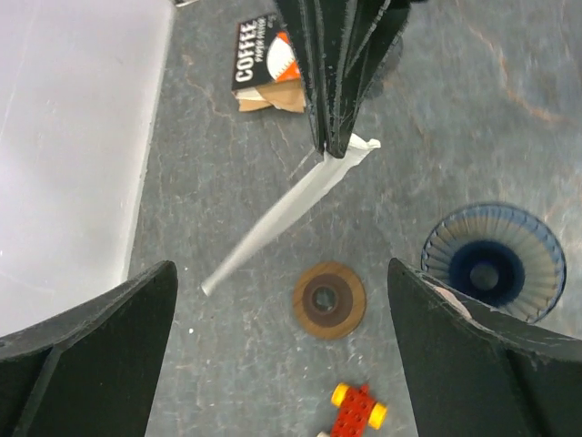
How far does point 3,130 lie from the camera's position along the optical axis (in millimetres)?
525

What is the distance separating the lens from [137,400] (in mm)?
108

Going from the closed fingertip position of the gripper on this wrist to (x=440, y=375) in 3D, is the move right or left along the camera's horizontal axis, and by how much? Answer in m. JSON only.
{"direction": "right", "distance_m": 0.041}

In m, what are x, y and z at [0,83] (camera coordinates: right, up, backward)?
(-0.394, 0.183, -0.522)

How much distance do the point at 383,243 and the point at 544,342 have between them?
0.453 meters

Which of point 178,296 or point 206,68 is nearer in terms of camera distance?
point 178,296

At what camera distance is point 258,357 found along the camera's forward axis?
0.549 m

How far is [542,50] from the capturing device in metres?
0.501

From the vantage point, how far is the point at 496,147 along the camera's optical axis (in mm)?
495

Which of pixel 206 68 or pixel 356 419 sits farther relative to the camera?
pixel 206 68

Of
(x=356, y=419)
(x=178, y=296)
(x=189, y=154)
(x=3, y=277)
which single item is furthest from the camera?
(x=189, y=154)

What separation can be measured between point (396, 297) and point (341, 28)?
10.4 centimetres

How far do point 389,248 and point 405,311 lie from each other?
40.0cm

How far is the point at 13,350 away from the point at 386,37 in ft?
0.610

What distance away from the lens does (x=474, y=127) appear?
51.1cm

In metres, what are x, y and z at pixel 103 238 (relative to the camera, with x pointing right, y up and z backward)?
(-0.322, -0.035, -0.666)

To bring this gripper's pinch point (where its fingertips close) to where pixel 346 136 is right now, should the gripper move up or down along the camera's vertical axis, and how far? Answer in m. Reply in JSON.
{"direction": "up", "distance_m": 0.058}

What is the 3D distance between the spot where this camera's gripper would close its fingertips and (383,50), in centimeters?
11.7

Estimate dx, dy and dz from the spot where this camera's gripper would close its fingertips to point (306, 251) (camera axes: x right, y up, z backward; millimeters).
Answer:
(25, -28, -411)

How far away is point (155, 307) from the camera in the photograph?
0.123 meters

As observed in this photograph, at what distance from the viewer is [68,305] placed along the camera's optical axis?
608 millimetres

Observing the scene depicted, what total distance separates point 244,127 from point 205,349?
0.359 m

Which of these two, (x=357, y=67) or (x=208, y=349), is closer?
(x=357, y=67)

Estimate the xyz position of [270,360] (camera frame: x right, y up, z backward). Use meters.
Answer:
(-0.028, -0.195, -0.541)

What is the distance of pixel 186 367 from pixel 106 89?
1.589 feet

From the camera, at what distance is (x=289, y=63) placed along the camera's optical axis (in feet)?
1.918

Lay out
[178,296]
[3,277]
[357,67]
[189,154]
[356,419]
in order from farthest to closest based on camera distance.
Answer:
[189,154], [178,296], [3,277], [356,419], [357,67]
